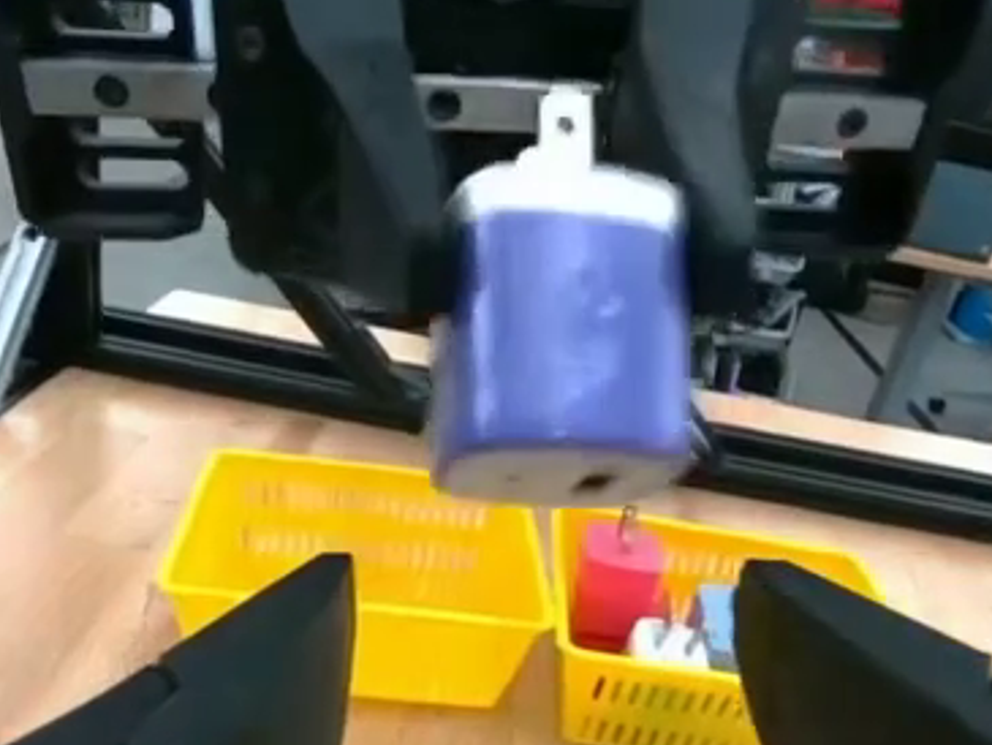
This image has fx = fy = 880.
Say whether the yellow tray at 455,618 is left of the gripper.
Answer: Yes
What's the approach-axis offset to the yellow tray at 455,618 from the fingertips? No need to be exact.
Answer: Looks like 19 cm.
